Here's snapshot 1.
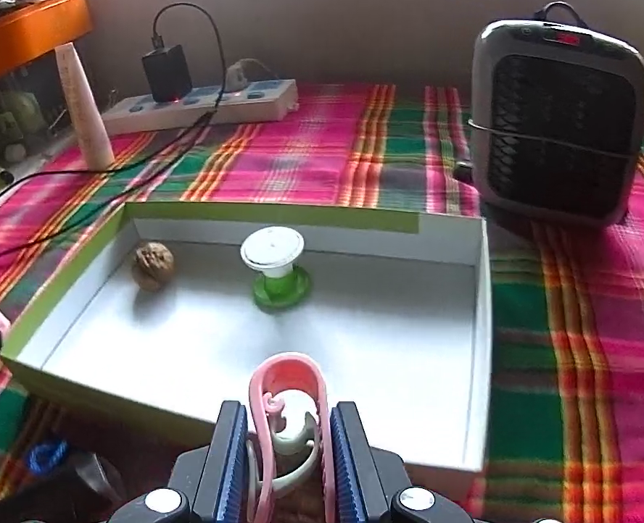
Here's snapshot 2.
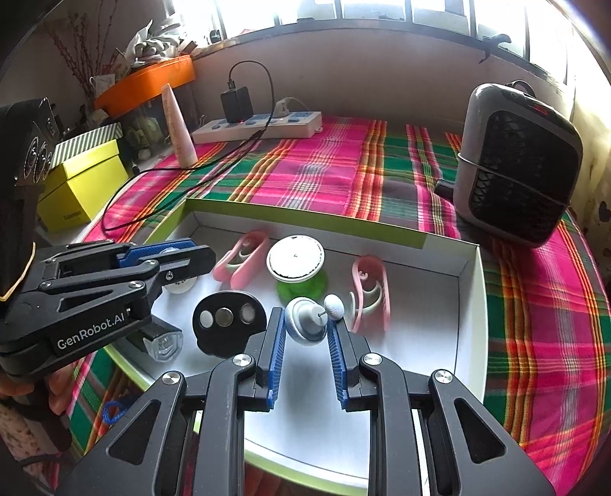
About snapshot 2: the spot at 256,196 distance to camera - 24.0 cm
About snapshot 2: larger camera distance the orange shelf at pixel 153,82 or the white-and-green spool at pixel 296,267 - the orange shelf
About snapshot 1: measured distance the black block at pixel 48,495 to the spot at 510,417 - 20.6 cm
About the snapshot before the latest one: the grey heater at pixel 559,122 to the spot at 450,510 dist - 24.7 cm
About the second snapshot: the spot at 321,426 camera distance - 10.1 cm
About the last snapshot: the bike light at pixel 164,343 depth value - 12.2 cm
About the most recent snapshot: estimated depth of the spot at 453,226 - 18.5 cm
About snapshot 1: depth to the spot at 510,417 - 18.2 cm
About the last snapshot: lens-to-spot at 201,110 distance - 49.7 cm
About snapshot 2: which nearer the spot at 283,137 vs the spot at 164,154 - the spot at 283,137
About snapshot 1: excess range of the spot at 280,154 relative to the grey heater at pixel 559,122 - 16.1 cm
